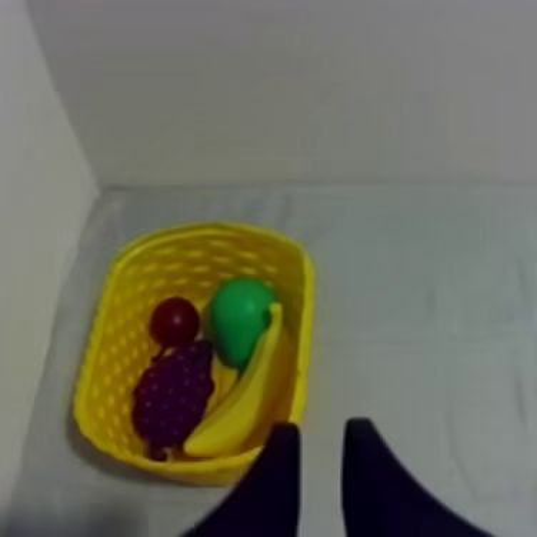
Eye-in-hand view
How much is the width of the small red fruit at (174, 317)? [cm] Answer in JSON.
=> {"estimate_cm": 4.8}
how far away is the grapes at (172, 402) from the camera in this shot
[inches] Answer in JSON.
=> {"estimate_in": 18.5}
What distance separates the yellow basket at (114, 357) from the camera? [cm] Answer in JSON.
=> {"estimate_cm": 47.0}
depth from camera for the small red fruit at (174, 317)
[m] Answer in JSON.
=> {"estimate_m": 0.527}
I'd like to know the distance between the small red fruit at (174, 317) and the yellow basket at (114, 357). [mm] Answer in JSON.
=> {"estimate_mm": 79}
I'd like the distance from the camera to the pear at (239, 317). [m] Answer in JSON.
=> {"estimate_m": 0.505}
